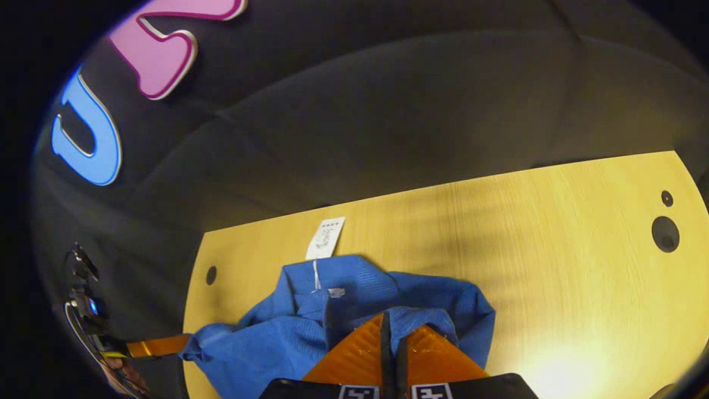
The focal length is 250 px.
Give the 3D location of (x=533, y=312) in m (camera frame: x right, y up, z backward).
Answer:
(0.180, -0.129, -0.172)

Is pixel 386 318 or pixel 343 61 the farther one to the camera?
pixel 343 61

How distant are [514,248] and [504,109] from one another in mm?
173

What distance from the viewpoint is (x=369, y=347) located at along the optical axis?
0.094 m

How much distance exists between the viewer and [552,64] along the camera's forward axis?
119 mm

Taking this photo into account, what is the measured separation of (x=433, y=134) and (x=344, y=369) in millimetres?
235

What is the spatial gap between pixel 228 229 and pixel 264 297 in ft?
0.860

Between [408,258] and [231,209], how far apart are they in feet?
1.145

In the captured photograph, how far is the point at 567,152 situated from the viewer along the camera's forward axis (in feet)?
0.719

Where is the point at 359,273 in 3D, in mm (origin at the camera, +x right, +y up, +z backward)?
(5, -104, -288)

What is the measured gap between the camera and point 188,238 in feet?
1.792

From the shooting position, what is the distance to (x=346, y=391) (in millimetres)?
56

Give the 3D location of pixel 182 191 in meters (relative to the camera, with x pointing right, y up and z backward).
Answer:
(-0.314, 0.025, -0.362)

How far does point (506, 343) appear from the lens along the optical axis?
16.7cm

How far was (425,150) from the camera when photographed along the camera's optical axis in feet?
0.844

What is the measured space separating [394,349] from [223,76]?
0.833 ft

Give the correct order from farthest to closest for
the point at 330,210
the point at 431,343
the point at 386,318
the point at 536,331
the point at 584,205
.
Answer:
the point at 330,210 > the point at 584,205 > the point at 536,331 > the point at 386,318 > the point at 431,343

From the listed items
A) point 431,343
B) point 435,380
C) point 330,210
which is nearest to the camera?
point 435,380

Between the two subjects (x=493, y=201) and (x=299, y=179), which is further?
(x=299, y=179)

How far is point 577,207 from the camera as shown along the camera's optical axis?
0.206 meters

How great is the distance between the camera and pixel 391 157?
0.903 feet

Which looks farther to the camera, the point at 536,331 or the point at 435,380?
the point at 536,331

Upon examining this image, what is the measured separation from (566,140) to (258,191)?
43.8 cm
